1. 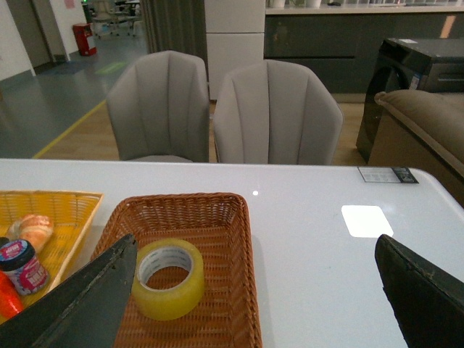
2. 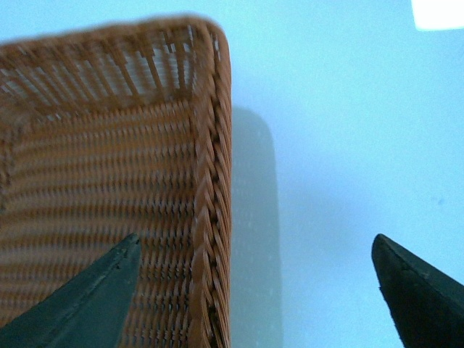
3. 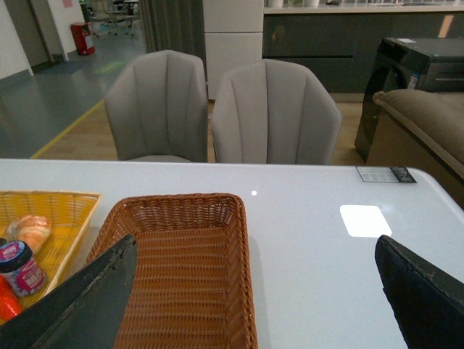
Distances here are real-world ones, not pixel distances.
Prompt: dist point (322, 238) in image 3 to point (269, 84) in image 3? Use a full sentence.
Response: From point (322, 238) in image 3 to point (269, 84) in image 3 it is 64.6cm.

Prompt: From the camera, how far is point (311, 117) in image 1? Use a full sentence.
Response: Point (311, 117) in image 1 sits 105.1cm from the camera.

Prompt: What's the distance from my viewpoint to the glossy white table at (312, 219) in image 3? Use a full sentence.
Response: From the look of it, the glossy white table at (312, 219) in image 3 is 61.9cm from the camera.

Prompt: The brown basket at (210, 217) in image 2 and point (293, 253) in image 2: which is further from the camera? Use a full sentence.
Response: Of the pair the brown basket at (210, 217) in image 2 and point (293, 253) in image 2, the one farther out is point (293, 253) in image 2.

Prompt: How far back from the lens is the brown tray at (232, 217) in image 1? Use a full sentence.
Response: The camera is separated from the brown tray at (232, 217) in image 1 by 55.6cm.

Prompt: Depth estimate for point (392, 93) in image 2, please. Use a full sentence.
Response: The camera sees point (392, 93) in image 2 at a depth of 23.8cm.

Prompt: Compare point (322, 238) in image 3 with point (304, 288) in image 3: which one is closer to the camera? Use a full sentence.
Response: The nearer to the camera, of point (322, 238) in image 3 and point (304, 288) in image 3, is point (304, 288) in image 3.

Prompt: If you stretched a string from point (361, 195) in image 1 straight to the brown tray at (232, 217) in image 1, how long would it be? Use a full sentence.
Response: Measured in 3D, the distance from point (361, 195) in image 1 to the brown tray at (232, 217) in image 1 is 34.3cm.

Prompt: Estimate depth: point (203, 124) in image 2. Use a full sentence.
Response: In camera coordinates, point (203, 124) in image 2 has a depth of 17.5cm.

